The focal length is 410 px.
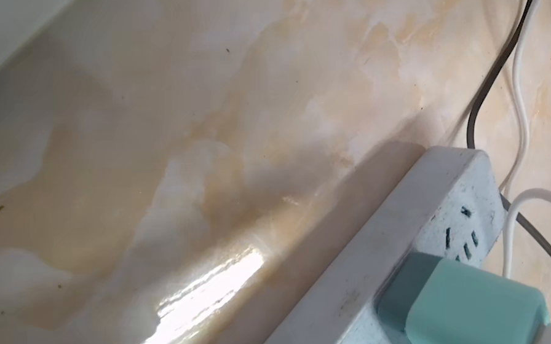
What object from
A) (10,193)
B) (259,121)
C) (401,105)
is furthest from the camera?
(401,105)

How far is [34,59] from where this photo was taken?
4.20 inches

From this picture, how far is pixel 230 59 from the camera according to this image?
0.416 feet

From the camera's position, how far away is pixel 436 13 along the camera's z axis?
166mm

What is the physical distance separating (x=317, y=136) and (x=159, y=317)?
0.227ft

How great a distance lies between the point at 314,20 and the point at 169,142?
5.9cm

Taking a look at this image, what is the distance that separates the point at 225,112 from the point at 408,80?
3.06 inches

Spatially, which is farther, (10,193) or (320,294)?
(320,294)

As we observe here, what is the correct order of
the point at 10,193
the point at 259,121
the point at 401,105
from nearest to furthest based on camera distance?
1. the point at 10,193
2. the point at 259,121
3. the point at 401,105

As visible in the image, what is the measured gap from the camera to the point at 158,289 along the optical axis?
0.405ft

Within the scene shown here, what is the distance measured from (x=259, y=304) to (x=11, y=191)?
69mm

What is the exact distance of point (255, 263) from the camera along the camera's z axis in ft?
0.448

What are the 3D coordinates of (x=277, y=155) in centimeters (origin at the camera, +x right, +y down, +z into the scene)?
(0.2, -0.5, 13.7)

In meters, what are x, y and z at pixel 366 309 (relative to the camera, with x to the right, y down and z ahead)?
(0.029, 0.041, 0.126)

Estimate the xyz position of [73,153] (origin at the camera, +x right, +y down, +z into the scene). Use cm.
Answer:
(-4.4, -0.4, 11.2)

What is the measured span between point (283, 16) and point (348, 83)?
0.031 m

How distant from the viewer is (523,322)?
96 mm

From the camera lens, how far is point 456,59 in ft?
0.578

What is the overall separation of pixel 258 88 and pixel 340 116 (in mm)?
32

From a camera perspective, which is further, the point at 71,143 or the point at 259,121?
the point at 259,121

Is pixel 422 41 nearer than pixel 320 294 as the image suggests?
No

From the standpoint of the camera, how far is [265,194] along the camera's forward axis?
0.136 meters

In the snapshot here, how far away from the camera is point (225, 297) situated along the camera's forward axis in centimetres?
13.3
